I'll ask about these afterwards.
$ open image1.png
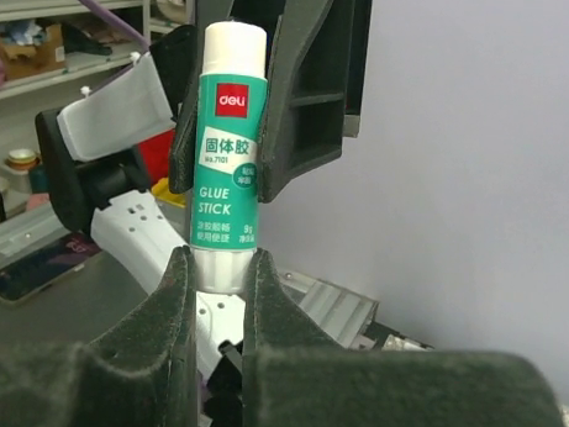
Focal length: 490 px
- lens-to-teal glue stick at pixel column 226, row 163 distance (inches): 5
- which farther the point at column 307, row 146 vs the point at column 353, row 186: point at column 353, row 186
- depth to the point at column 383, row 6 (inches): 21
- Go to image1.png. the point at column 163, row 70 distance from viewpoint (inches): 13
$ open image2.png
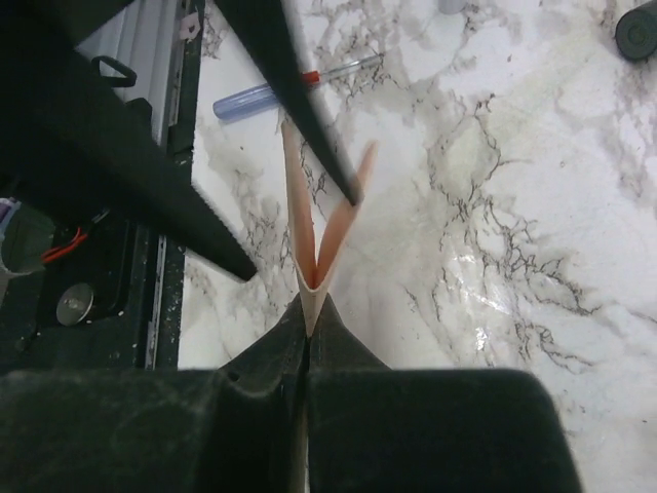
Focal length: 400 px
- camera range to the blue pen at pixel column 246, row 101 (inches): 12
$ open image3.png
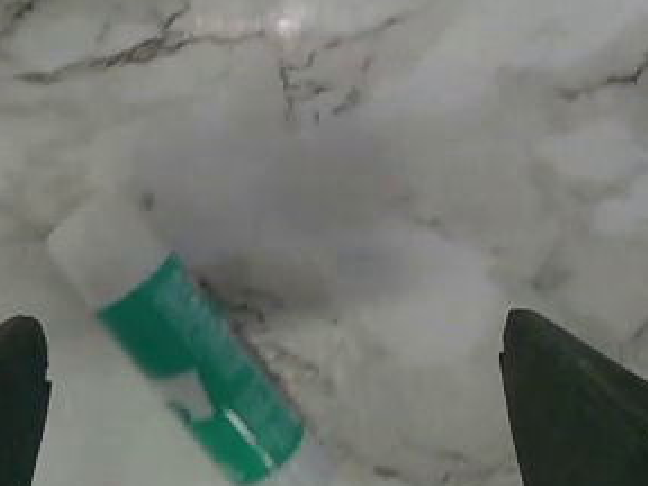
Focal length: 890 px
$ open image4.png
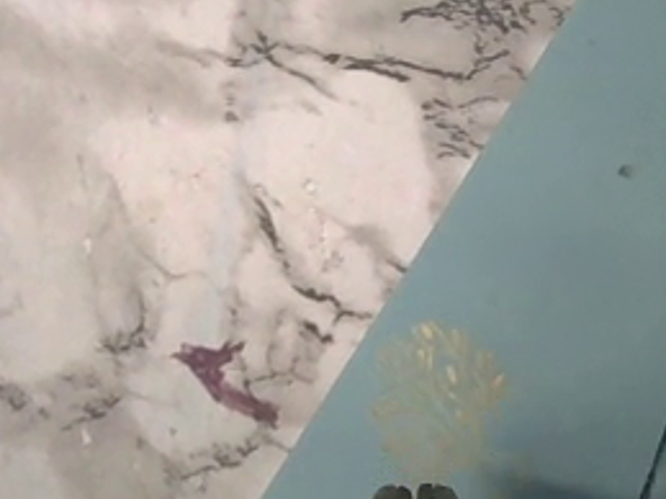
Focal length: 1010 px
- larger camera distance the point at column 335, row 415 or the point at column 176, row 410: point at column 176, row 410
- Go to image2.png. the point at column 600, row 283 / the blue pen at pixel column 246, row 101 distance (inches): 10
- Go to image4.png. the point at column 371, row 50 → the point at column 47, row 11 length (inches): 3
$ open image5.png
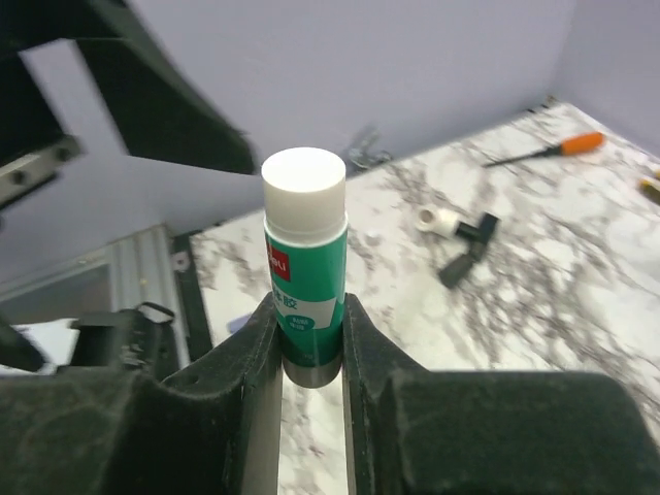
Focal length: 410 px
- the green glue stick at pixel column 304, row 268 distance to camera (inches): 4
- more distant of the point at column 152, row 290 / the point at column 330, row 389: point at column 152, row 290
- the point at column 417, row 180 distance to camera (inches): 25
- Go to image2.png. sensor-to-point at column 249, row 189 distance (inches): 11
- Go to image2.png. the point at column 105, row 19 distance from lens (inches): 4
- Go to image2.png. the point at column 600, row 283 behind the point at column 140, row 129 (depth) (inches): 4
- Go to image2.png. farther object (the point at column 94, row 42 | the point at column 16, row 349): point at column 94, row 42
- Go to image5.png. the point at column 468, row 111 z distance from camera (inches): 29
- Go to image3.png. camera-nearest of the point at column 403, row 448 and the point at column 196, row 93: point at column 196, row 93
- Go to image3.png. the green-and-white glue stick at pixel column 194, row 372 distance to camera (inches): 7
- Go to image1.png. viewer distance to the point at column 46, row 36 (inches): 80
